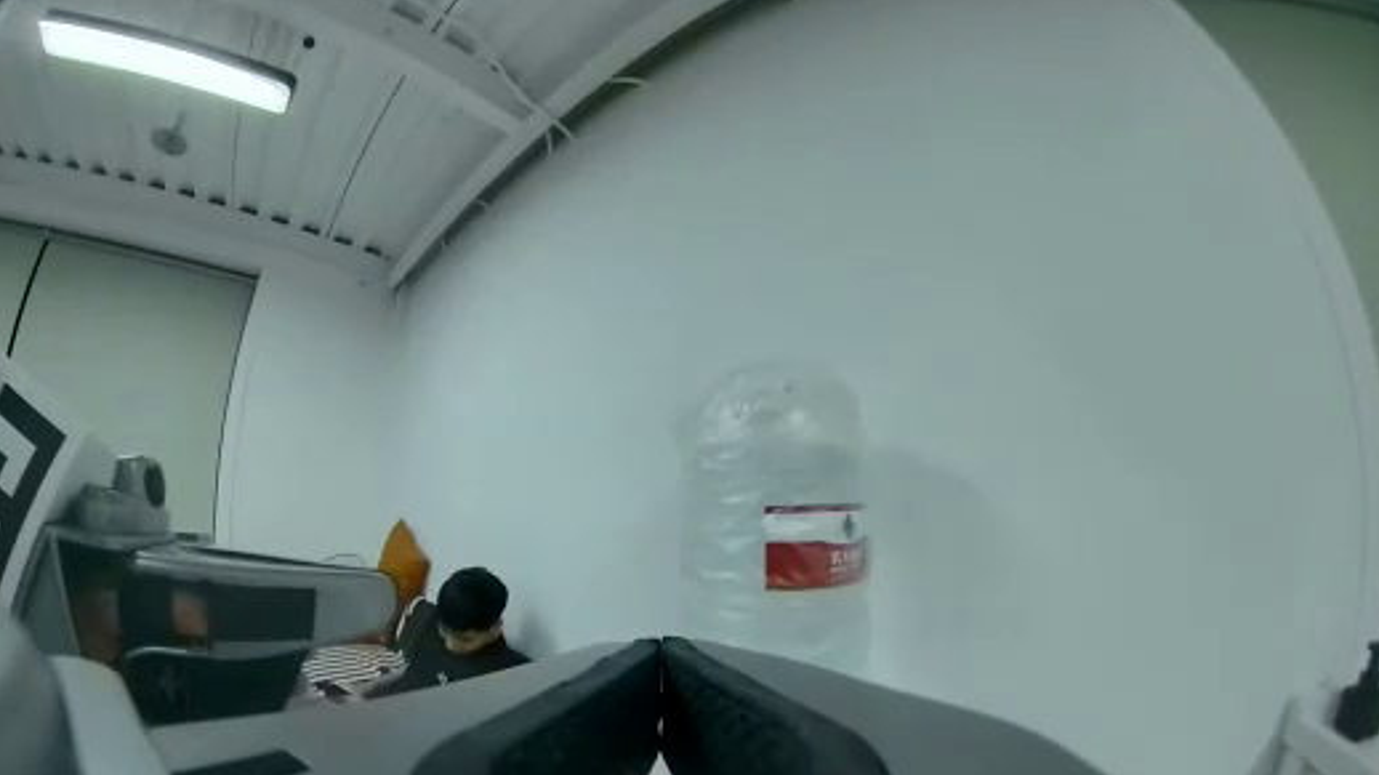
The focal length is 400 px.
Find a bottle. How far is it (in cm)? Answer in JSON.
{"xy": [778, 502], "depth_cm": 45.0}
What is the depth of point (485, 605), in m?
0.971
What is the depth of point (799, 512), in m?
0.442
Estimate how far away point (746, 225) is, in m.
0.862
